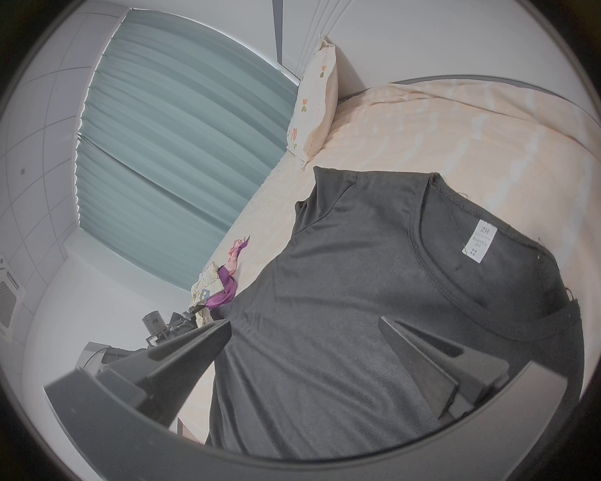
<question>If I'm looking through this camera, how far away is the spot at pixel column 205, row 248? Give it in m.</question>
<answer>1.895 m</answer>
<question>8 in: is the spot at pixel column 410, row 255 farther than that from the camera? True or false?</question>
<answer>False</answer>
